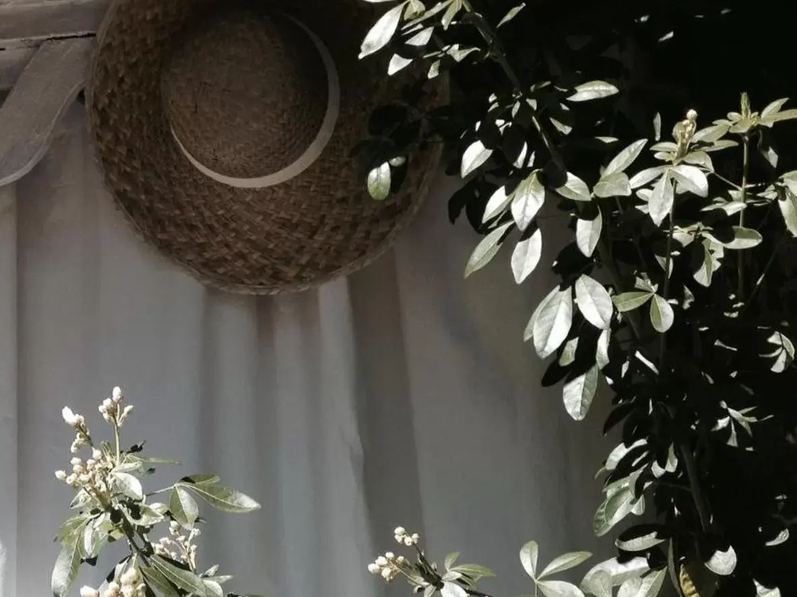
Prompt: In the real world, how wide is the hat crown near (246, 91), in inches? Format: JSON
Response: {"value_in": 6.5}

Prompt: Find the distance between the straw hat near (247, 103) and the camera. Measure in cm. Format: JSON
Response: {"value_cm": 160.0}

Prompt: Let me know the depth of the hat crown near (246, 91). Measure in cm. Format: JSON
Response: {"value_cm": 159.4}

